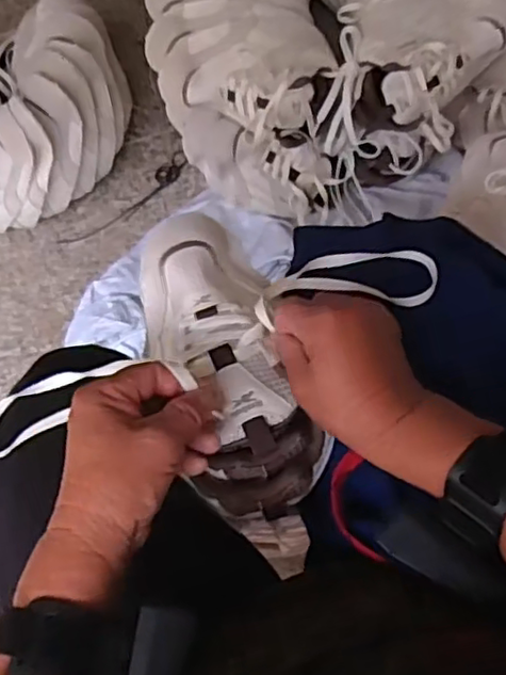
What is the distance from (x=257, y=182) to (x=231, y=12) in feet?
0.678

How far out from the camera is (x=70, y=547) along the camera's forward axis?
0.327 metres

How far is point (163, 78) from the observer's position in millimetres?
829

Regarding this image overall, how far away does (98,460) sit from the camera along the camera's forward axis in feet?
1.142

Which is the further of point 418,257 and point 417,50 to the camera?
point 417,50

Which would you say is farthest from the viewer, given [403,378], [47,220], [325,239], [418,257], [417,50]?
[47,220]

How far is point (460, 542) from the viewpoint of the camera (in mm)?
349

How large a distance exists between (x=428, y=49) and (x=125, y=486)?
64.9 cm

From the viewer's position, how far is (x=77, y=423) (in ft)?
1.192

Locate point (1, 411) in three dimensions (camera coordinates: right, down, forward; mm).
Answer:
(-181, 53, 485)

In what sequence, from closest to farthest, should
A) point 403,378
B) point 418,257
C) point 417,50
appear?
1. point 403,378
2. point 418,257
3. point 417,50

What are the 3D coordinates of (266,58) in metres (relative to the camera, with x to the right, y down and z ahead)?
(0.015, -0.309, 0.770)

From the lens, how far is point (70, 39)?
914 mm

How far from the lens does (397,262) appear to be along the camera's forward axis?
476 millimetres

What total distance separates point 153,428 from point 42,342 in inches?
25.37

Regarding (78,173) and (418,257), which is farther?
(78,173)

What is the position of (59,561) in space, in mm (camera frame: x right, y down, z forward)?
(-94, 109, 322)

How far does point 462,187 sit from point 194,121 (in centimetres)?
34.7

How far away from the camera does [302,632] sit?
322 millimetres

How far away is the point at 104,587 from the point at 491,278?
1.201 feet

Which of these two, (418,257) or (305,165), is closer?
(418,257)

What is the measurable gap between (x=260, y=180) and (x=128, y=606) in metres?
0.683

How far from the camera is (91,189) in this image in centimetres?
98.4
